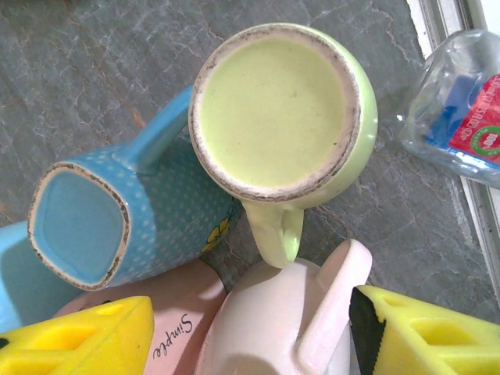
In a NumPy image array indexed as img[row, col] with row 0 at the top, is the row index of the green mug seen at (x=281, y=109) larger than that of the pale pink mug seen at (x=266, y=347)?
no
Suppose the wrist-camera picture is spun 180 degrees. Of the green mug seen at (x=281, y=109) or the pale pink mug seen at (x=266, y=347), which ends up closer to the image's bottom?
the green mug
